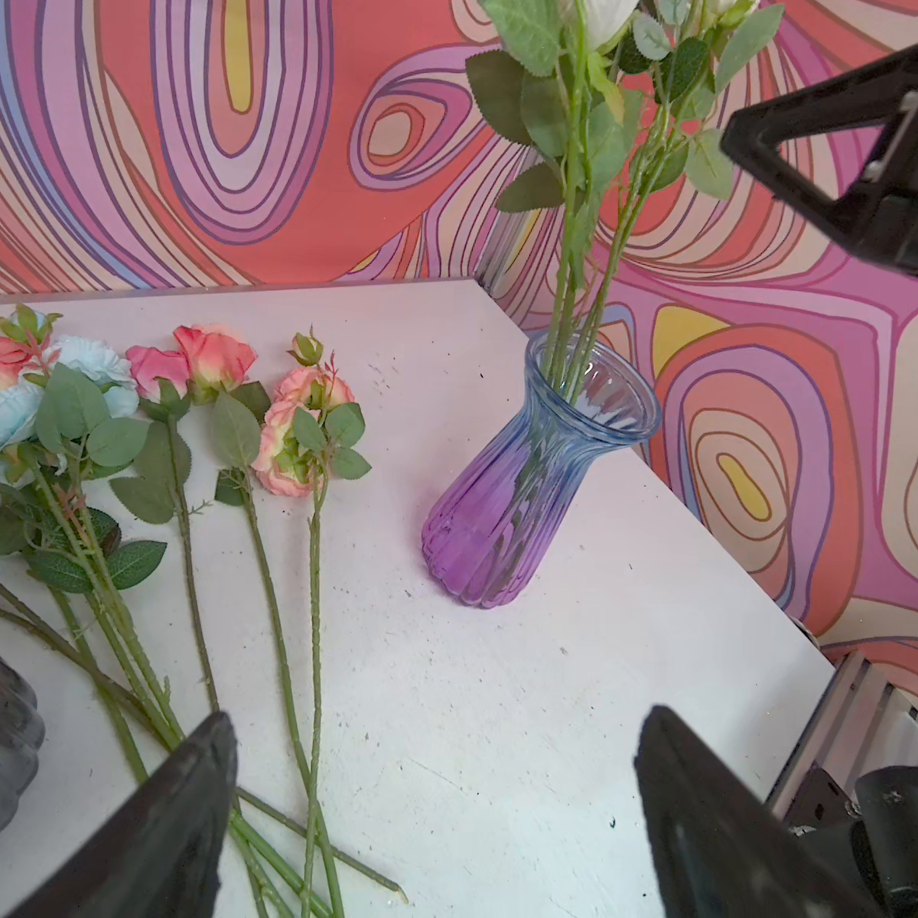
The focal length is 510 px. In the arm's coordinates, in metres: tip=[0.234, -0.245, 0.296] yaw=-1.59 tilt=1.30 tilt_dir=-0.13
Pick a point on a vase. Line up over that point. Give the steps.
Vase: pixel (497, 514)
Going straight down, the gripper lands: below the image
Error right in the image ≈ 0.124 m
Error up in the image ≈ 0.222 m
Image right, in the arm's axes = (cos(yaw), sin(yaw)) = (cos(-1.59), sin(-1.59)) = (-0.019, -1.000)
Image up, in the arm's axes = (-sin(yaw), cos(yaw)) = (1.000, -0.019)
Move = error right × image right + error up × image up = 0.124 × (-0.019, -1.000) + 0.222 × (1.000, -0.019) = (0.220, -0.128) m
Goal = tip + move = (0.234, -0.245) + (0.220, -0.128) = (0.454, -0.373) m
Length of the move = √(0.220² + (-0.128)²) = 0.255 m
Lined up before moving (within 0.02 m)? 0.255 ≥ 0.02, so no
